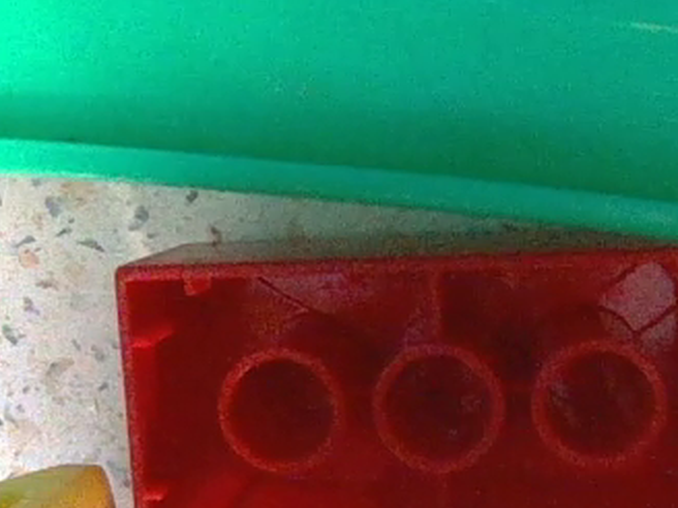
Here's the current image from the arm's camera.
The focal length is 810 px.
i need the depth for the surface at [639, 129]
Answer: 6.0 centimetres
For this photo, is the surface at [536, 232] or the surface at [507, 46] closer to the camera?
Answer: The surface at [507, 46]
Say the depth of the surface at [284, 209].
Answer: 10.5 centimetres
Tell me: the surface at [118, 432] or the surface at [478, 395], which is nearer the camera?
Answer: The surface at [478, 395]
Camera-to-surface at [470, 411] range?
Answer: 8.3 centimetres
